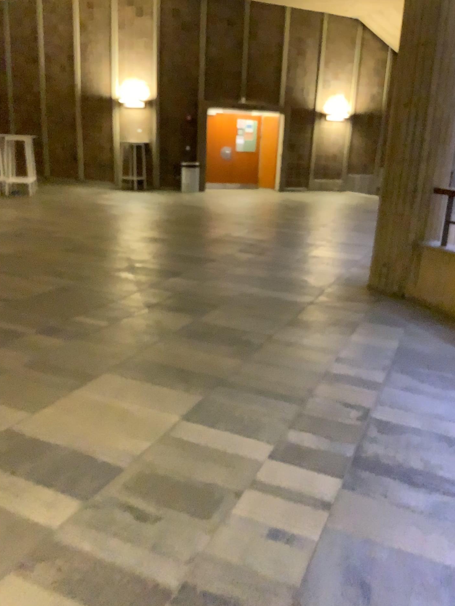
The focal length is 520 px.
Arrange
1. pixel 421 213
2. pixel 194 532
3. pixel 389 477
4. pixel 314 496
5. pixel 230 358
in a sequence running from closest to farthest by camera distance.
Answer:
pixel 194 532 < pixel 314 496 < pixel 389 477 < pixel 230 358 < pixel 421 213

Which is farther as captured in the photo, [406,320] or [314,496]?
[406,320]

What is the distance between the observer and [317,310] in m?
3.90

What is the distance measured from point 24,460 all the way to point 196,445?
658 mm

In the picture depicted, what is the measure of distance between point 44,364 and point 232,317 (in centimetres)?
135

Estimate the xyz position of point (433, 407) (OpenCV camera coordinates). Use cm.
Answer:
(100, 51, 252)

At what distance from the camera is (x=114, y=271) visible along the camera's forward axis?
477 cm

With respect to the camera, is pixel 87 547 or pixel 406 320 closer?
pixel 87 547

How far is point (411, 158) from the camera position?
13.7 ft

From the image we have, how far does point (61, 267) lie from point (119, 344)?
2040 millimetres

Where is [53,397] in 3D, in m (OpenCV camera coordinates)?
(-0.83, 0.45, 2.48)

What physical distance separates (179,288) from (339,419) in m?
2.24

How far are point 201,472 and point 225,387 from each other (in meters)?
0.75

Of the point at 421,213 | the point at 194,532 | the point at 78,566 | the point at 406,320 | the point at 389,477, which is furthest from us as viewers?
the point at 421,213

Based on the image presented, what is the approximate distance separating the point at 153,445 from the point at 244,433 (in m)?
0.39

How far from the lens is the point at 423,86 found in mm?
4004

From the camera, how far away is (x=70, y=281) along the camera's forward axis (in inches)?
174

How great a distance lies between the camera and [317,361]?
300 centimetres

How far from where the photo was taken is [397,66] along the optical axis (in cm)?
417

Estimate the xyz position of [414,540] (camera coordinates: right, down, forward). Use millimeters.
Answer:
(594, 755, 1662)

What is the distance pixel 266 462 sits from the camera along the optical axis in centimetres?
202

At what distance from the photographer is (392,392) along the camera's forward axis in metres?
2.65

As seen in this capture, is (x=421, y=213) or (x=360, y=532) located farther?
(x=421, y=213)
